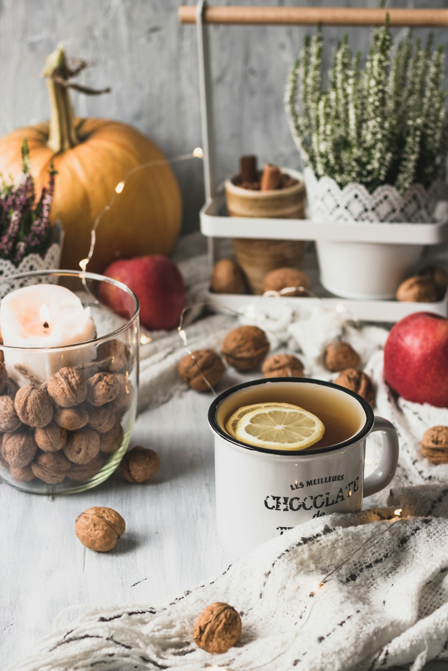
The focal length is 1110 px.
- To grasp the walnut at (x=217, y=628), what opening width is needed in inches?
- About 1.1 in.
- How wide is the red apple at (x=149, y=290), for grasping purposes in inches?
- About 2.9 in.
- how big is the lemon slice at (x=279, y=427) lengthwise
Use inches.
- About 2.1 in.
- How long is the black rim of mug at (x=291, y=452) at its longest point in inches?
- About 3.9 in.
